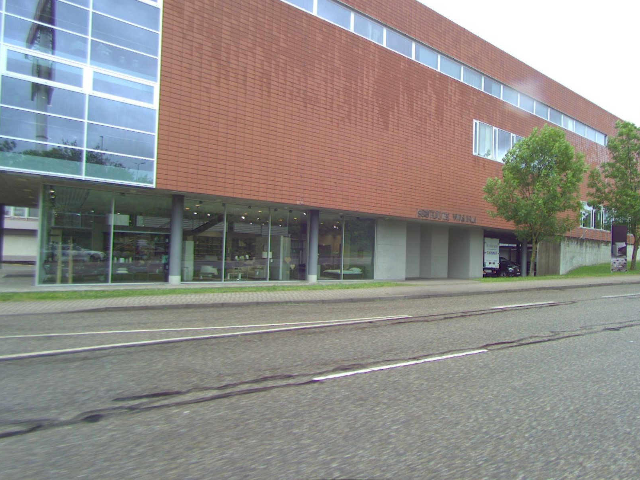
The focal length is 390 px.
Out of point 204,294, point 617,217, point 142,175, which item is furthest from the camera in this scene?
point 617,217

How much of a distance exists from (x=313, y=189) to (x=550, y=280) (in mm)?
12615

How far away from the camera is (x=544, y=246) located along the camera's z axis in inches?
1301

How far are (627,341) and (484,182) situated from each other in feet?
62.9

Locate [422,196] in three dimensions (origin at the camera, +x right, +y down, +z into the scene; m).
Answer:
(6.80, -2.75, 25.67)

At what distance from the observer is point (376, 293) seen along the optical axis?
13190mm

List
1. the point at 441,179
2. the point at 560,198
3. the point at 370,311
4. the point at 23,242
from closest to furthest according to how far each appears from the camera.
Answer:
the point at 370,311, the point at 560,198, the point at 441,179, the point at 23,242

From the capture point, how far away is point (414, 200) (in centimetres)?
2525

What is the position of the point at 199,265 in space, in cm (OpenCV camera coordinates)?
(-657, 135, 2201)

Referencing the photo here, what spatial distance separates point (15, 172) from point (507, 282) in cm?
2003

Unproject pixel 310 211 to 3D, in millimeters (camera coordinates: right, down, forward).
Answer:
(-501, -1558, 22862)

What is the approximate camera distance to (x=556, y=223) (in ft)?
75.8

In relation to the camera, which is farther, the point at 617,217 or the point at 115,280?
the point at 617,217

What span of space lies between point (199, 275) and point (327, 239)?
45.9 ft

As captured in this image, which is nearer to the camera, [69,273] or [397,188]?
[69,273]

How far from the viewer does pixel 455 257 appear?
101ft

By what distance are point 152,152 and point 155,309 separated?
8.65 metres

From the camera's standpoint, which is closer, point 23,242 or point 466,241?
point 466,241

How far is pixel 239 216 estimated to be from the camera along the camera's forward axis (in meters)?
32.1

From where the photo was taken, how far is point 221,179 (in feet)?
60.8

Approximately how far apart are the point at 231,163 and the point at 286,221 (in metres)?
17.2

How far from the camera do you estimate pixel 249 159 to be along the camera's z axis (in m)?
19.3

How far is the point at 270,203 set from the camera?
2189 centimetres
